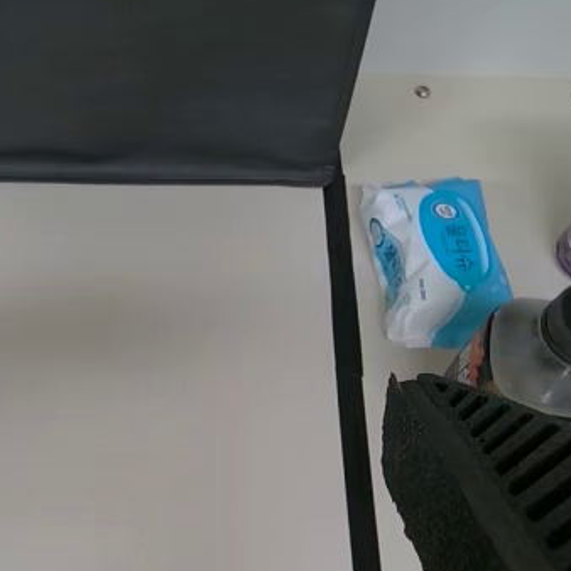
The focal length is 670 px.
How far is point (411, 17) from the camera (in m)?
0.550
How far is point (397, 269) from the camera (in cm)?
47.6
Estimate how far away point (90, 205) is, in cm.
52.8
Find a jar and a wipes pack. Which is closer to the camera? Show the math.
Jar: pixel (556, 355), depth ≈ 32.5 cm
Wipes pack: pixel (440, 261), depth ≈ 45.2 cm
Comparison: 32.5 < 45.2
Answer: jar
